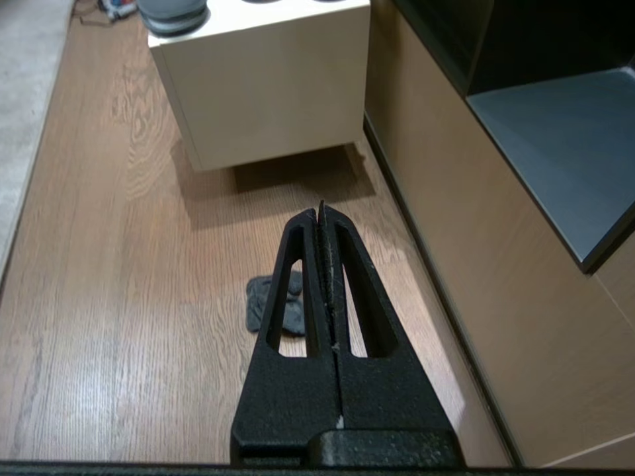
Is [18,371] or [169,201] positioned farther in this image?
[169,201]

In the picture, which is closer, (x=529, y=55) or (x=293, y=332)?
(x=529, y=55)

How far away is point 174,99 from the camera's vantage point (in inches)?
29.58

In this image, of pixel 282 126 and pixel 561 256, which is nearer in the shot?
pixel 561 256

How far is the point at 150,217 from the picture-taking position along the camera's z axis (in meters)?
0.97

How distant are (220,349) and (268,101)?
18.73 inches

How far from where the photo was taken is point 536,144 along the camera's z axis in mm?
543

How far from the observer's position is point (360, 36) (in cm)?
75.7

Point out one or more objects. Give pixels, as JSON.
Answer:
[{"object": "cloth", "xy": [260, 304]}]

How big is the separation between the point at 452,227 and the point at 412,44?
1.032 ft

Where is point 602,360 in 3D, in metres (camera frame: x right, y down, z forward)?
(0.274, 0.119, 0.432)

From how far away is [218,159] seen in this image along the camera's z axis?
2.909 ft

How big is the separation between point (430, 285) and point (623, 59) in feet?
1.52

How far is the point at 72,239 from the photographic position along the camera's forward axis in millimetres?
935

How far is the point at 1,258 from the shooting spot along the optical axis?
0.90 metres

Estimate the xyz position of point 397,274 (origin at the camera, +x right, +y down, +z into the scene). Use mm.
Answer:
(156, 72, 868)

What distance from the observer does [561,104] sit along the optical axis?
58.5 centimetres

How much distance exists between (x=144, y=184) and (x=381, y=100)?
60.2 cm
